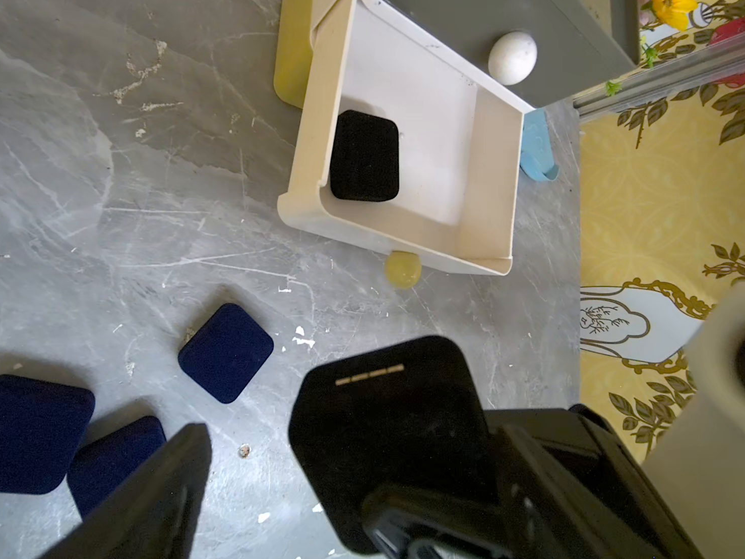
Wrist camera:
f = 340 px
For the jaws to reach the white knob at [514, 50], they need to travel eleven centimetres to the right, ten centimetres up and nineteen centimetres forward.
